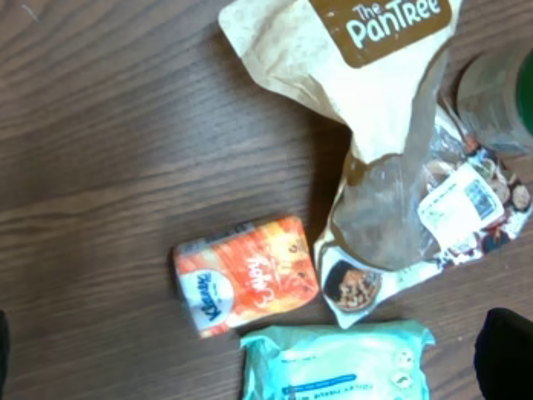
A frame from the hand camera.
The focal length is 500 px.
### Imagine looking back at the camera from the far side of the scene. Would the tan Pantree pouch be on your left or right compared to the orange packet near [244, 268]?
left

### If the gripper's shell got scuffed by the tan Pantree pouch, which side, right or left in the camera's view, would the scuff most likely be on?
right

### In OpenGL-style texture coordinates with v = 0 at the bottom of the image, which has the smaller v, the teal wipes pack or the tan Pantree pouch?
the teal wipes pack

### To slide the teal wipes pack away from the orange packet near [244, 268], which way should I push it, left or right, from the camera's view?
right

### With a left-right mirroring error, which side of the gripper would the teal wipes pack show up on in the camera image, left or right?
left

